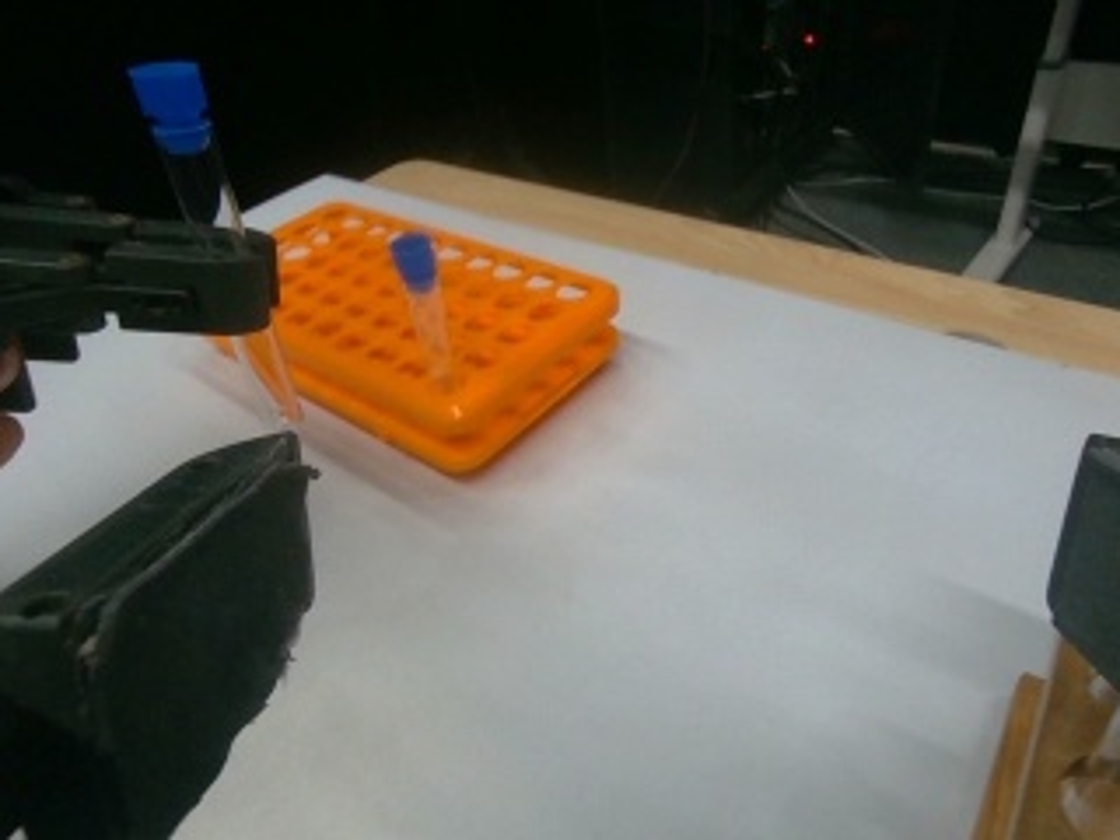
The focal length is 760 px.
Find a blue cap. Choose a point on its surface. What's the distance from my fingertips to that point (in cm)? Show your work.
Where the fingertips would meet: pixel (660, 463), depth ≈ 11.2 cm
Blue cap: pixel (166, 78), depth ≈ 18.7 cm
Ahead = object depth - fingertip depth = 18.7 - 11.2 = 7.5 cm
Right of the fingertips ≈ -11.6 cm
Down from the fingertips ≈ -9.1 cm
Straight-line distance = sqrt(ahead^2 + right^2 + down^2) = sqrt(7.5^2 + (-11.6)^2 + (-9.1)^2) = 16.5 cm
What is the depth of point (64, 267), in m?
0.197
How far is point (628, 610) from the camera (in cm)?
29.2
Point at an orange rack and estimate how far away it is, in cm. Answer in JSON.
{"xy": [533, 334], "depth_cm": 35.9}
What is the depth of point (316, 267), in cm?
43.7
